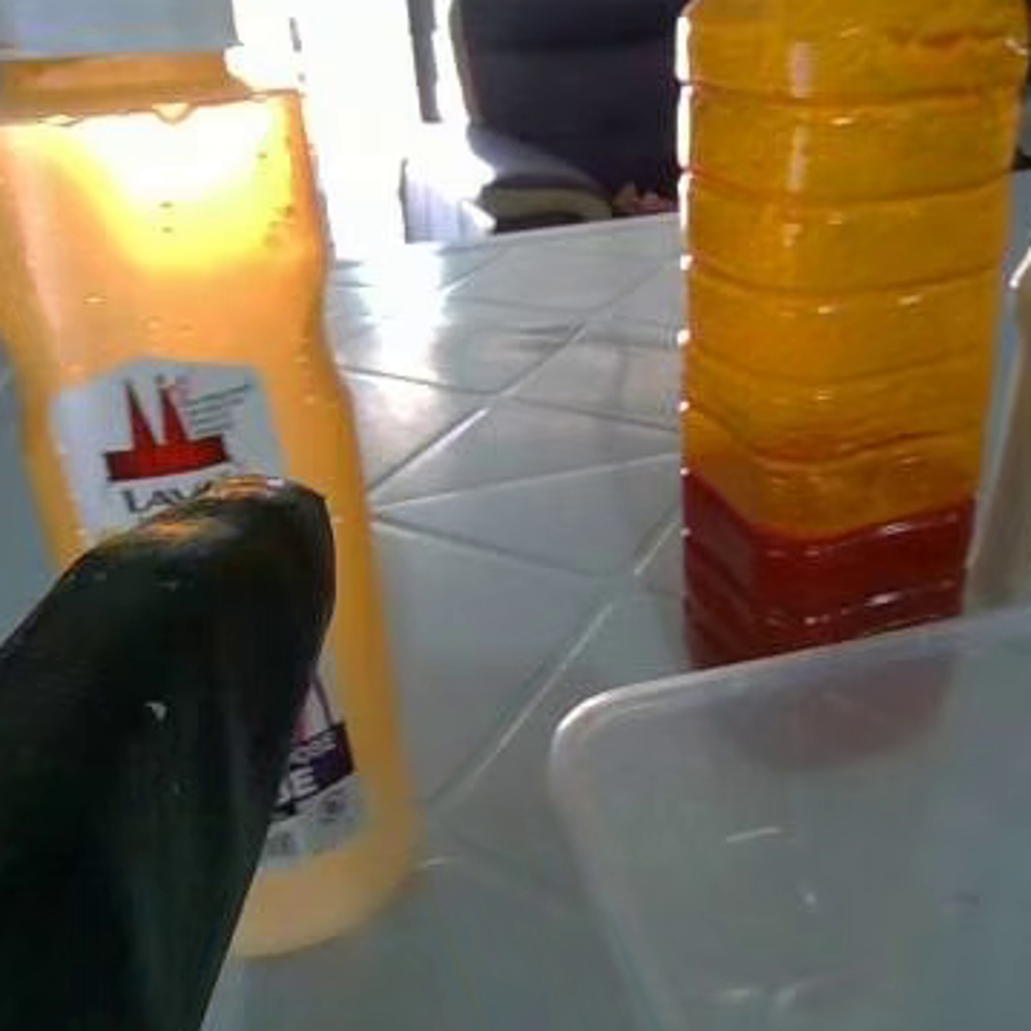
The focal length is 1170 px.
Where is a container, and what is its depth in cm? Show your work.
Location: (136, 202)
Edge pixels: (33, 484), (351, 416)
Apparent size = √((351 − 33)² + (484 − 416)²) = 325 px
Physical size ≈ 5.1 cm
Distance = focal length × physical size / apparent size = 1170 × 5.1 / 325 = 18.4 cm
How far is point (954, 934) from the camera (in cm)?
21.7
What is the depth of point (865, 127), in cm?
21.4
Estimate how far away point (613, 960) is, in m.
0.217
